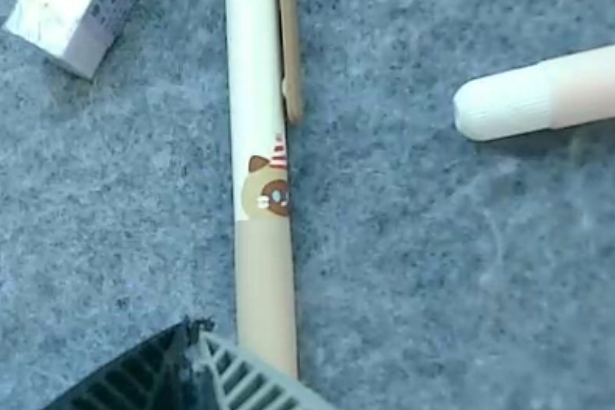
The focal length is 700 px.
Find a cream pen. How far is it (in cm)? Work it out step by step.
Location: (261, 140)
Edge pixels: (230, 120), (299, 117)
Size in the image = √((299 − 230)² + (120 − 117)²) = 69 px
True size ≈ 1.3 cm
Distance = focal length × true size ÷ size in the image = 700 × 1.3 ÷ 69 = 13.2 cm
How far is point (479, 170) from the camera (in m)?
0.13
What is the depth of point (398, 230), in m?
0.13
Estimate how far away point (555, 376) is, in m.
0.12
